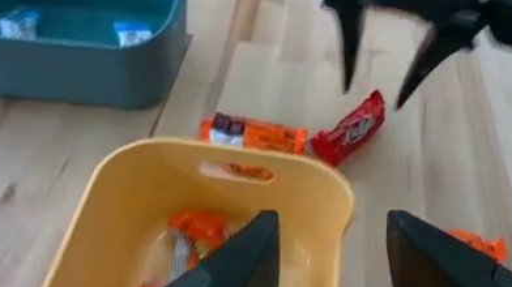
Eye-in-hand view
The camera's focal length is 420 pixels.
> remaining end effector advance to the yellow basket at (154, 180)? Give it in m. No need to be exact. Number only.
0.14
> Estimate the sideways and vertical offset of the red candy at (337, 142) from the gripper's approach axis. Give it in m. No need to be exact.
right: 0.02, down: 0.05
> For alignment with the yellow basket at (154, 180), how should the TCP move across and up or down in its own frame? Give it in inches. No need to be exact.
left: 4, down: 2
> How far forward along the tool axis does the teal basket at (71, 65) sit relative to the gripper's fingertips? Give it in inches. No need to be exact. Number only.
8
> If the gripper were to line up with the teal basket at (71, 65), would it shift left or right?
left
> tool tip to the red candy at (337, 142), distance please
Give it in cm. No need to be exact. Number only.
22
